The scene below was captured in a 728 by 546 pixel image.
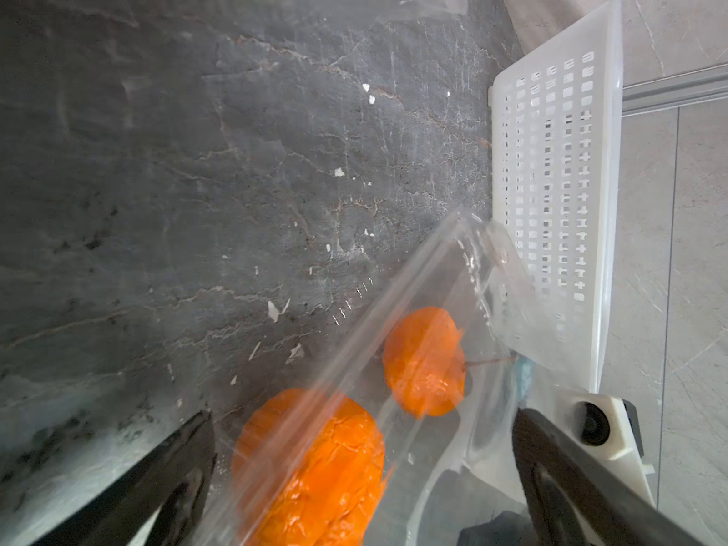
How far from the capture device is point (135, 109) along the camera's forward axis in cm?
9.4

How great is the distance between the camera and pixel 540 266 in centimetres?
29.5

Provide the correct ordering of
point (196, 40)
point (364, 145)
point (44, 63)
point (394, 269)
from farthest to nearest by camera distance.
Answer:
point (394, 269) → point (364, 145) → point (196, 40) → point (44, 63)

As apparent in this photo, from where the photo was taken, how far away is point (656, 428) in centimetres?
47.5

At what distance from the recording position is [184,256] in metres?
0.11

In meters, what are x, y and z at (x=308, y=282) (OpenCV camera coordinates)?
(-0.027, 0.004, 0.152)

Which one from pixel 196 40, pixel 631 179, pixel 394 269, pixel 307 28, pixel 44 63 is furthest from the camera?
pixel 631 179

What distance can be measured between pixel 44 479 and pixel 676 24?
648mm

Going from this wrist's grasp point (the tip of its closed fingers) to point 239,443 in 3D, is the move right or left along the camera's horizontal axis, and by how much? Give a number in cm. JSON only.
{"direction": "left", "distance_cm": 5.3}

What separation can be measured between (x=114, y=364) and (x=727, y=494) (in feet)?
2.35

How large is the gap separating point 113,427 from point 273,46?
14.3cm

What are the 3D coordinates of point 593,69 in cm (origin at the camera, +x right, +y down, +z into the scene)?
(18.0, -15.0, 23.3)

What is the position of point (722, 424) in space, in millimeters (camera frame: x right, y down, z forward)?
(502, 199, 430)

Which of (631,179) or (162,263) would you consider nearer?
(162,263)

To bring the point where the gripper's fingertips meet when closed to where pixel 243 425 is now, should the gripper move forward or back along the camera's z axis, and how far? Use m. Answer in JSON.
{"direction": "forward", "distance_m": 0.035}

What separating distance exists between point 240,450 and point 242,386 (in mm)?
24

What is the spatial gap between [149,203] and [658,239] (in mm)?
650

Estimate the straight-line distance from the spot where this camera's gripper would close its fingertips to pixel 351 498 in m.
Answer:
0.03

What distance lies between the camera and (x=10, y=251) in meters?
0.08

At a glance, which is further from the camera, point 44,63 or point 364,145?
point 364,145

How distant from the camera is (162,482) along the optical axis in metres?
0.07

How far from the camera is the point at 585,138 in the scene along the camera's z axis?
245mm

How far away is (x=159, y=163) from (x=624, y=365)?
0.66m

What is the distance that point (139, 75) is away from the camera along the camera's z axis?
94 mm

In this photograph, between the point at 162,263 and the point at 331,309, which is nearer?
the point at 162,263

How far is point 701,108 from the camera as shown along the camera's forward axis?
1.445 feet

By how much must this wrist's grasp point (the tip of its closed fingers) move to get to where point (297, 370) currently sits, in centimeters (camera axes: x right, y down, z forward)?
(-3.3, -0.3, 5.4)
